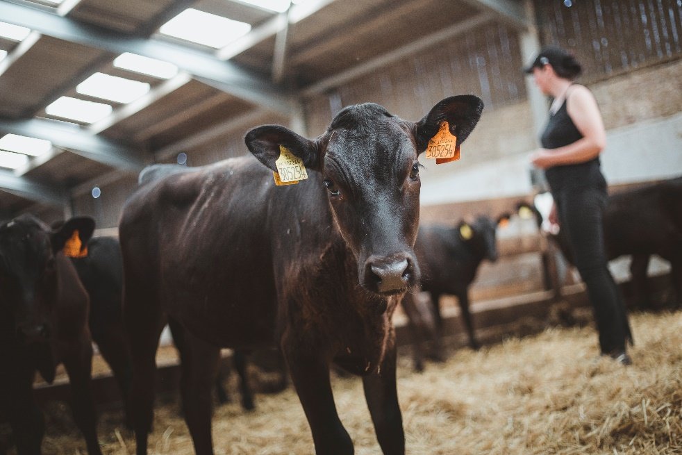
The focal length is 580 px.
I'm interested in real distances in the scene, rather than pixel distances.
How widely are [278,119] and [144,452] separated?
626 cm

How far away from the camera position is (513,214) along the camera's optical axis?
24.7 ft

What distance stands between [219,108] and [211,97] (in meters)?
0.21

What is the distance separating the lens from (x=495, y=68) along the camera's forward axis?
10.6 metres

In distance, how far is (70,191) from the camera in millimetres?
3393

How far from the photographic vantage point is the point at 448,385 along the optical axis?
4473 mm

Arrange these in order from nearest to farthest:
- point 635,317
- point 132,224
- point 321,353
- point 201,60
1. point 321,353
2. point 132,224
3. point 201,60
4. point 635,317

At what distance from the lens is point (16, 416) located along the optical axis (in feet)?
9.73

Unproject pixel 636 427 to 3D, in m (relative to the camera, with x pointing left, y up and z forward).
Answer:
(-1.29, -0.87, 2.53)

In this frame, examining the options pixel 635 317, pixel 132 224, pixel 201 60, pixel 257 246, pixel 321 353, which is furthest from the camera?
pixel 635 317

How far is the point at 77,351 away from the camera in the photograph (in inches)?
133

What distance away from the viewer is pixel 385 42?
9.95m

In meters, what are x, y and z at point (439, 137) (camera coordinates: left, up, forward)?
(-0.41, 0.37, 2.42)

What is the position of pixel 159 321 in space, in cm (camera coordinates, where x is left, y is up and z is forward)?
(107, -56, 343)

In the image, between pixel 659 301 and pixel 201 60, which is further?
pixel 659 301

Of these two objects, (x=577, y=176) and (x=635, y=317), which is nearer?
(x=577, y=176)

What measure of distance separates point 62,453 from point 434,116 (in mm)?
3034

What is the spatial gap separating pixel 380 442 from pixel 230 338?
879mm

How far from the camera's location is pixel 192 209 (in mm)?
3193

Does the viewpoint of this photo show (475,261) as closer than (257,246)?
No

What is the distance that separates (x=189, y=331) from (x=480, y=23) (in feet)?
28.9

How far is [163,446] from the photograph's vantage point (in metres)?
3.60

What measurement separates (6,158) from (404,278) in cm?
230
